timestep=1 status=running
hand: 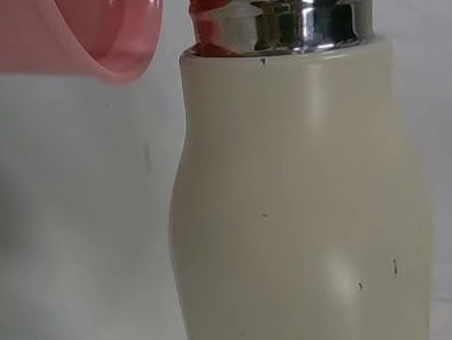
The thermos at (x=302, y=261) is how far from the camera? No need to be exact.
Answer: ~11 cm
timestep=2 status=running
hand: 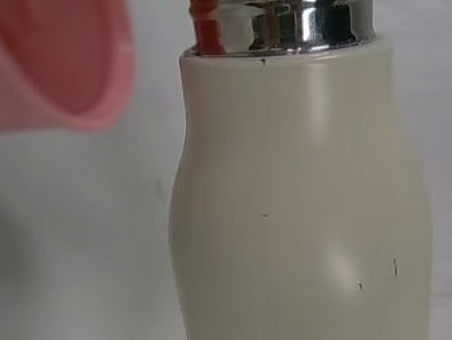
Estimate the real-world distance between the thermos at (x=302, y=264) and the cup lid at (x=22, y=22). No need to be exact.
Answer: ~11 cm
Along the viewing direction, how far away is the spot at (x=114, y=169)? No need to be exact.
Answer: ~31 cm
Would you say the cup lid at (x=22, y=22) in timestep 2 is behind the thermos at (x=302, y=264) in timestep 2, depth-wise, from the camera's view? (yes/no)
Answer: yes
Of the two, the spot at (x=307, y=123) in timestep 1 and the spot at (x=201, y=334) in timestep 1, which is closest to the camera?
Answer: the spot at (x=307, y=123) in timestep 1
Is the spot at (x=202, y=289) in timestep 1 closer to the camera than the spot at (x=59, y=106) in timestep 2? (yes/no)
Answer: yes
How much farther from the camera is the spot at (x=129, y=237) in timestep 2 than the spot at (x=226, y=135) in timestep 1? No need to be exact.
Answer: 20 cm
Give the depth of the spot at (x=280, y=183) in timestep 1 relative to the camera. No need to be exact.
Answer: ~11 cm
